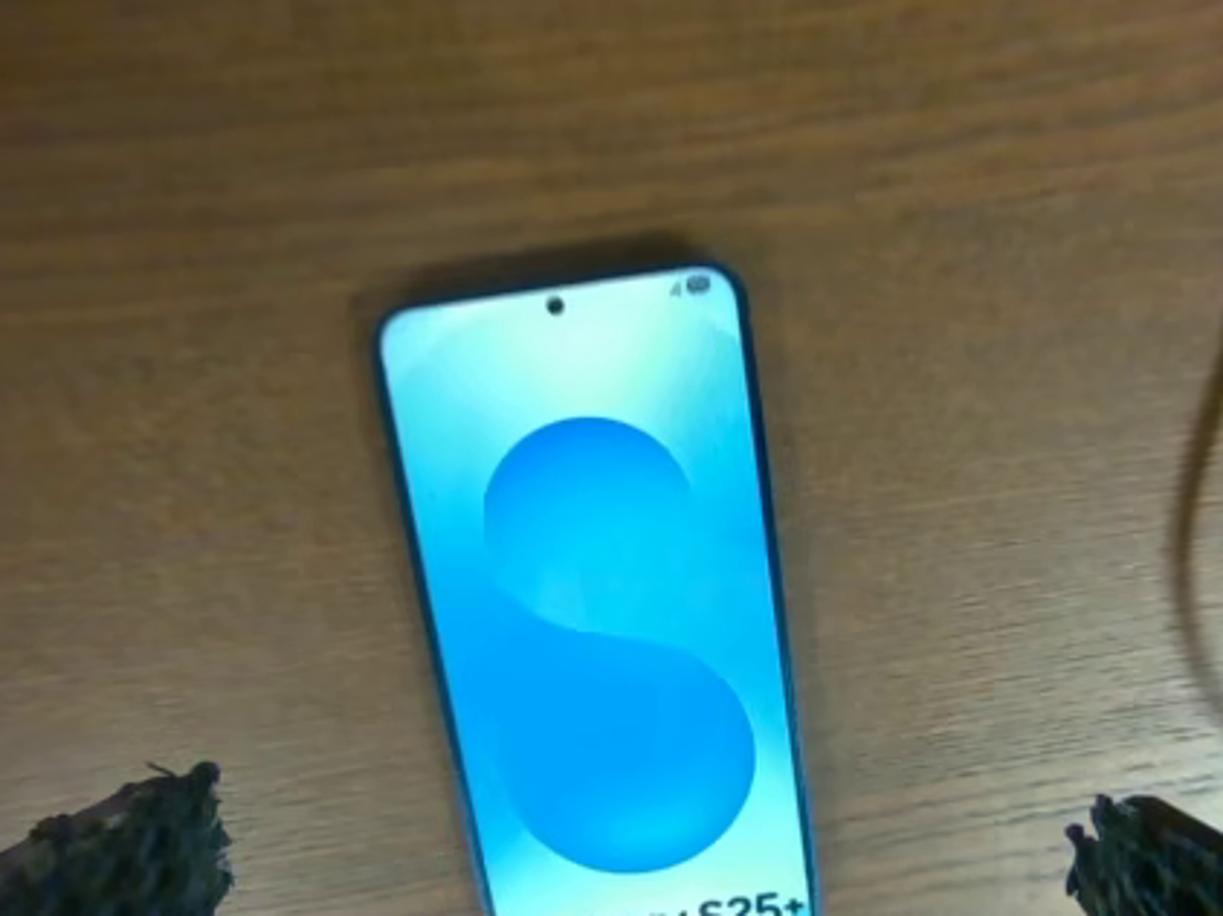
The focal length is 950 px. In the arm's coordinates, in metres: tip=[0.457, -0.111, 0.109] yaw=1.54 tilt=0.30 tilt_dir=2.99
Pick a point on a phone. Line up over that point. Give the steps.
Phone: pixel (569, 392)
Spot straight below the gripper: (648, 586)
Error right in the picture ~ -0.016 m
Error up in the picture ~ 0.042 m
Picture right, in the arm's axes = (cos(yaw), sin(yaw)) = (cos(1.54), sin(1.54)) = (0.031, 1.000)
Picture up, in the arm's axes = (-sin(yaw), cos(yaw)) = (-1.000, 0.031)
Move = error right * picture right + error up * picture up = -0.016 * (0.031, 1.000) + 0.042 * (-1.000, 0.031) = (-0.042, -0.015) m
Goal = tip + move = (0.457, -0.111) + (-0.042, -0.015) = (0.415, -0.126) m
Distance to move = sqrt((-0.042)**2 + (-0.015)**2) = 0.045 m
Already lined up (within 0.02 m)? 0.045 >= 0.02, so no
